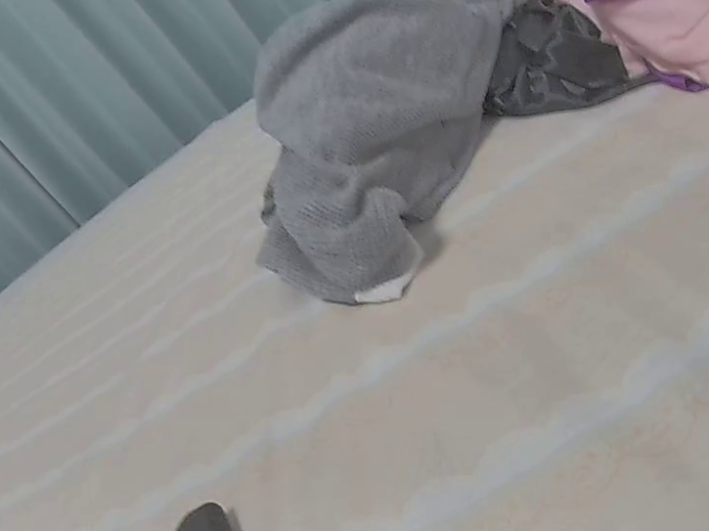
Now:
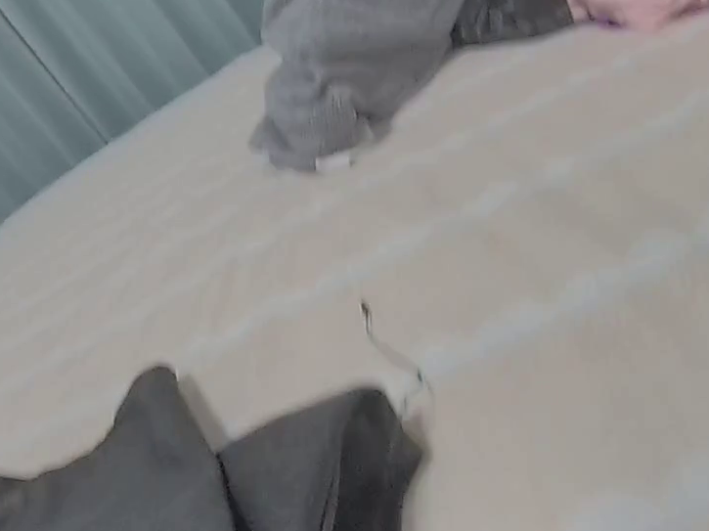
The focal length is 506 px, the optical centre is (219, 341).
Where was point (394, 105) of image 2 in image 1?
[436, 202]
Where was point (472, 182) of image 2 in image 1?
[600, 342]
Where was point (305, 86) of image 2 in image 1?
[334, 194]
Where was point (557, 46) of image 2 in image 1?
[627, 116]
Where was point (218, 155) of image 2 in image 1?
[211, 261]
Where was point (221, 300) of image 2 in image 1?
[262, 515]
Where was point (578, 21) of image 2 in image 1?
[640, 79]
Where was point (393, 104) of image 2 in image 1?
[434, 201]
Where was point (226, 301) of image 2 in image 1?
[270, 519]
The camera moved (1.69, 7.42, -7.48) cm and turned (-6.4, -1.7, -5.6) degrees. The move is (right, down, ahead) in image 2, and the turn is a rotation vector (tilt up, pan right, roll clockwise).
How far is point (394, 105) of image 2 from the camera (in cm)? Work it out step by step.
In image 1: (436, 202)
Lens distortion: too large to triangulate
Depth by eye ≈ 34.2 cm
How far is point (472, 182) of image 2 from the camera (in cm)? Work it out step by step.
In image 1: (600, 342)
Lens distortion: too large to triangulate
Depth by eye ≈ 22.5 cm
